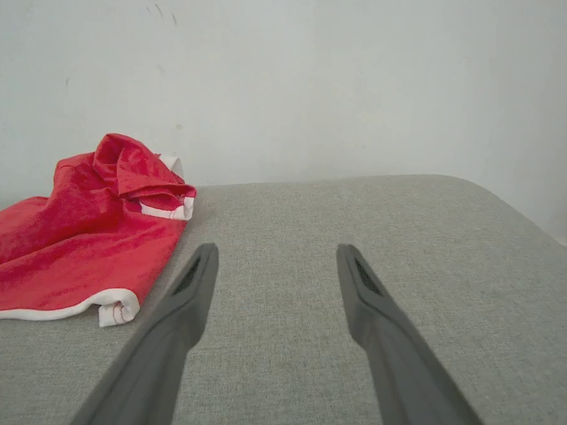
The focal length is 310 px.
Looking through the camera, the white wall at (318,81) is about 0.497 m away.
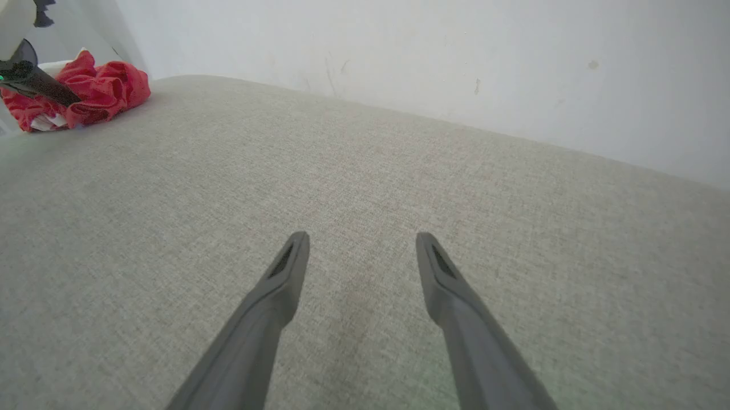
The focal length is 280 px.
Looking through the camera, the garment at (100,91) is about 0.277 m away.
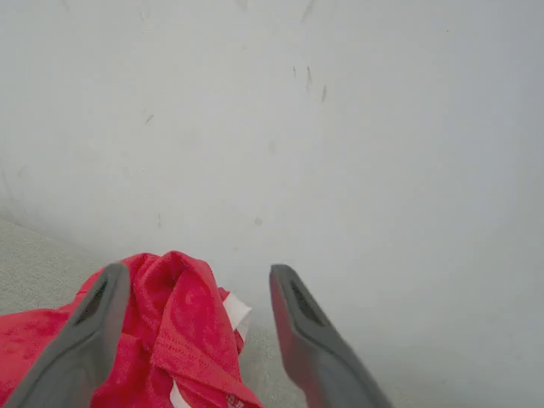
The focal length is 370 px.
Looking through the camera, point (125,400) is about 0.194 m away.
